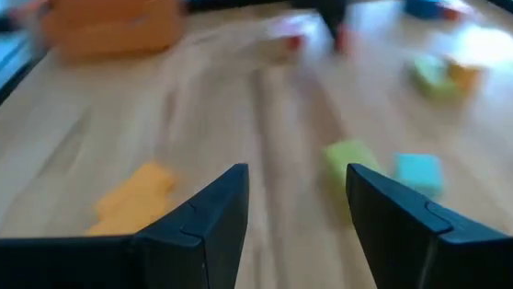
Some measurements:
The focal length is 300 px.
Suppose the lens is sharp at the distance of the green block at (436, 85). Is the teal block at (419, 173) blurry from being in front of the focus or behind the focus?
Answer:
In front of the focus
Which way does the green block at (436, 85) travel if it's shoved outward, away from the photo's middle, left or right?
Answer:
Right
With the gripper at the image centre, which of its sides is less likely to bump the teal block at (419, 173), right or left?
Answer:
Left
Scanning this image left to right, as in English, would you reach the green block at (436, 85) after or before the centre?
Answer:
After
